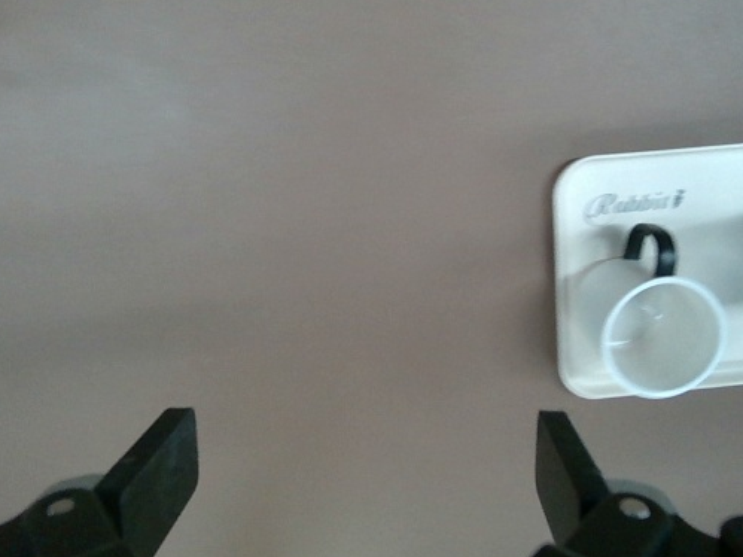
Prompt: If the cup near (661, 334) were removed, would the number of items to the right of the gripper, from the camera's view, go down?
Response: Yes.

Prompt: Left or right: which direction should I push the cup near (661, 334) to close its gap with the photo's centre line?
Response: Left.

